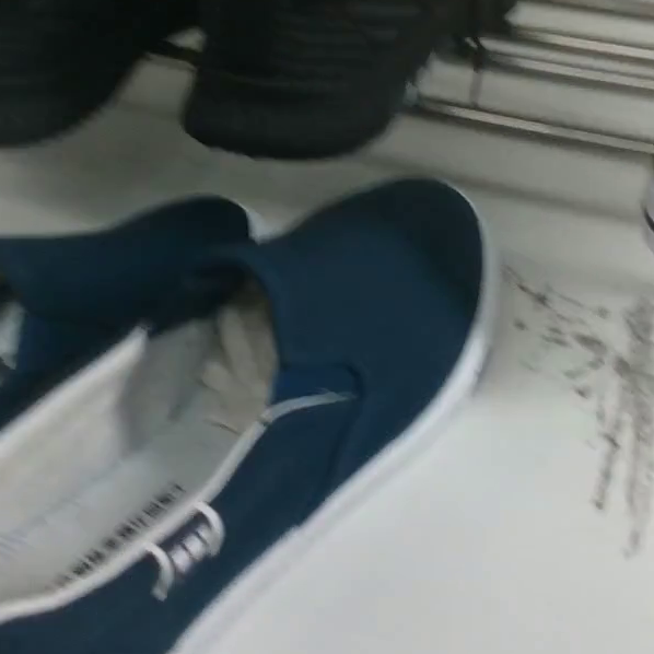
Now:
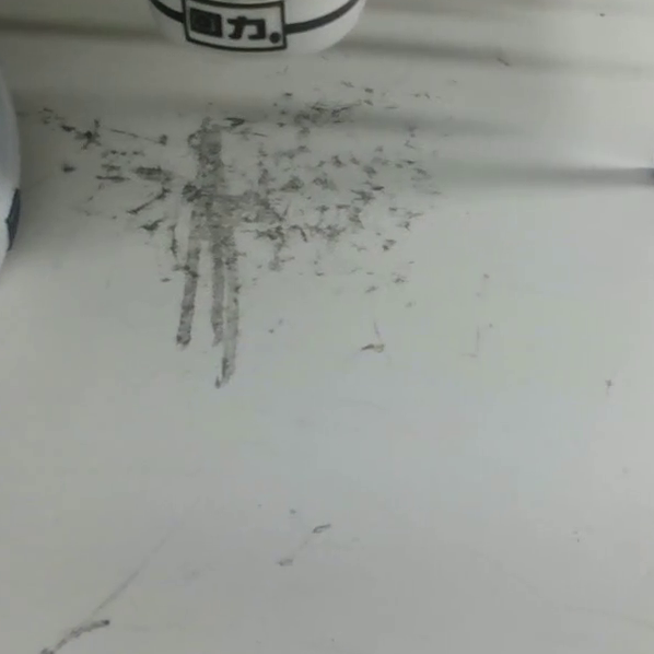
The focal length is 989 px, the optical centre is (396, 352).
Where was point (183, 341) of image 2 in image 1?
[598, 506]
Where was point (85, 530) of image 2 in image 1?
out of view
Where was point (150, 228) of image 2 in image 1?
[582, 393]
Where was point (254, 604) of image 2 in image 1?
out of view
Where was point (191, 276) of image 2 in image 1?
[613, 445]
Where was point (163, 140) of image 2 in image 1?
[603, 313]
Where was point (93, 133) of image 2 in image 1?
[544, 296]
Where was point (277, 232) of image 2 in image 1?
out of view
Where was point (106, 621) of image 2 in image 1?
out of view
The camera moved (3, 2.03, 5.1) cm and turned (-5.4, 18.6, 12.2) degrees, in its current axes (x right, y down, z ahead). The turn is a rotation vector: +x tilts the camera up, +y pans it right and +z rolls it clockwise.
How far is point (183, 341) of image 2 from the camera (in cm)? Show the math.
In image 1: (598, 506)
Lens distortion: small
Corrected for the turn = (598, 506) rotated by (5.4, -18.6, -12.2) degrees = (293, 399)
Shift in x = 293 − 183 = 110 px
Pixels from centre = 293 − 396 = -103 px
Depth = (focal length × move right − pixels from centre × move ahead) / shift = (989 × 3 − (-103) × 5.1) / 110 = (2967 − (-525.3)) / 110 = 3492.3 / 110 = 31.7 cm
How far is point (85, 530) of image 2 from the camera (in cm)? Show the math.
In image 1: out of view, so can't triangulate
Estimated depth ≈ 26.3 cm
